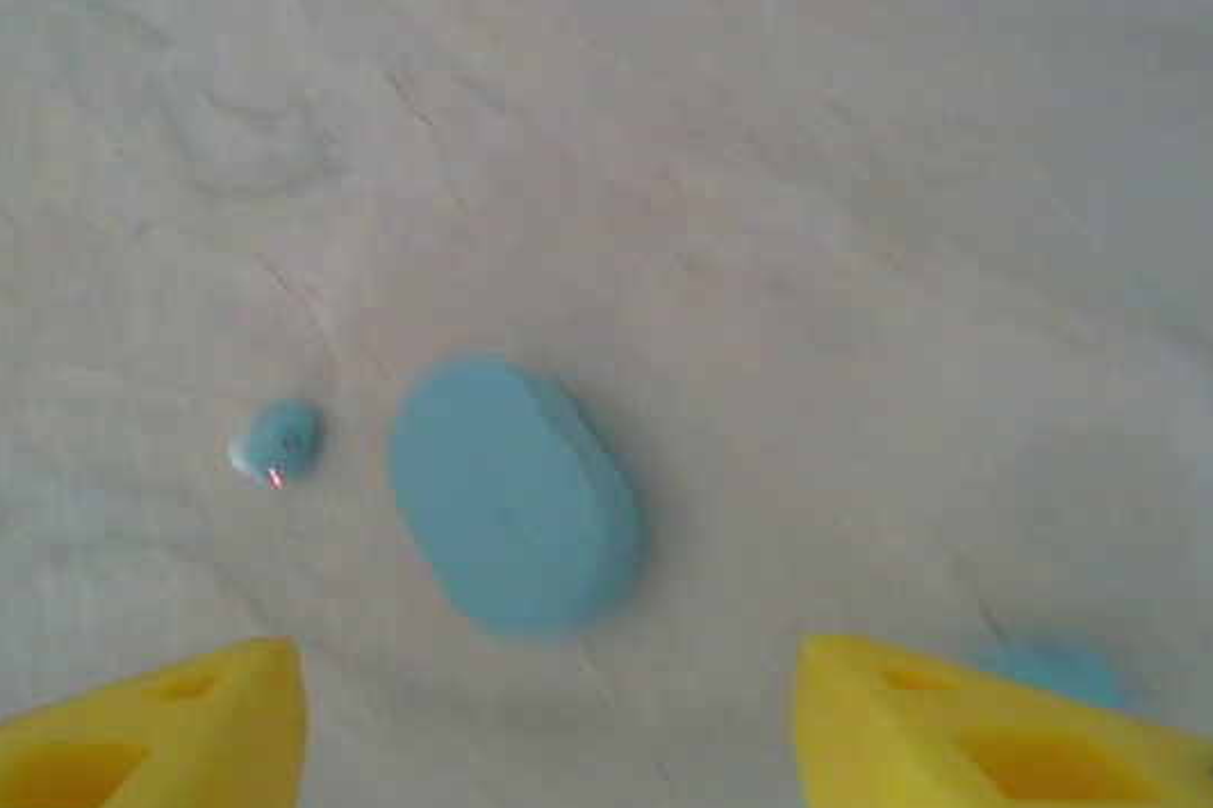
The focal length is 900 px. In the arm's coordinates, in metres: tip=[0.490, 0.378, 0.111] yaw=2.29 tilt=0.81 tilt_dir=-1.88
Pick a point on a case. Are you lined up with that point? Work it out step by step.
Case: pixel (510, 492)
Where the gripper would land if it went straight down: (767, 614)
Offset right in the image ≈ -0.042 m
Offset up in the image ≈ 0.023 m
Image right, in the arm's axes = (cos(yaw), sin(yaw)) = (cos(2.29), sin(2.29)) = (-0.659, 0.752)
Image up, in the arm's axes = (-sin(yaw), cos(yaw)) = (-0.752, -0.659)
Move = offset right · image right + offset up · image up = -0.042 · (-0.659, 0.752) + 0.023 · (-0.752, -0.659) = (0.010, -0.047) m
New position = tip + move = (0.490, 0.378) + (0.010, -0.047) = (0.500, 0.331) m
Length of the move = √(0.010² + (-0.047)²) = 0.048 m
Lined up (within 0.02 m)? 0.048 ≥ 0.02, so no
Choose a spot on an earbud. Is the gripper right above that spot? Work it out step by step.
Earbud: pixel (281, 440)
Where the gripper would land if it went straight down: (767, 614)
Offset right in the image ≈ -0.117 m
Offset up in the image ≈ 0.039 m
Image right, in the arm's axes = (cos(yaw), sin(yaw)) = (cos(2.29), sin(2.29)) = (-0.659, 0.752)
Image up, in the arm's axes = (-sin(yaw), cos(yaw)) = (-0.752, -0.659)
Move = offset right · image right + offset up · image up = -0.117 · (-0.659, 0.752) + 0.039 · (-0.752, -0.659) = (0.048, -0.114) m
New position = tip + move = (0.490, 0.378) + (0.048, -0.114) = (0.538, 0.264) m
Length of the move = √(0.048² + (-0.114)²) = 0.124 m
Lined up (within 0.02 m)? 0.124 ≥ 0.02, so no
